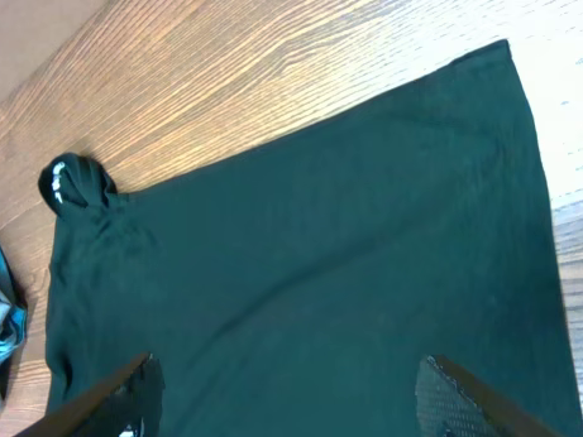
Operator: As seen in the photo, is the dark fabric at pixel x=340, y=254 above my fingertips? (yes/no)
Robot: Yes.
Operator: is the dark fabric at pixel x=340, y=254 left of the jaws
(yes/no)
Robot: No
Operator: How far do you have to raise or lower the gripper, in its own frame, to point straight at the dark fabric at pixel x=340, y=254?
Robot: It's 89 millimeters down.
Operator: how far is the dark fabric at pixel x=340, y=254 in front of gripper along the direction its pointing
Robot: Roughly 223 millimeters ahead of the tips.
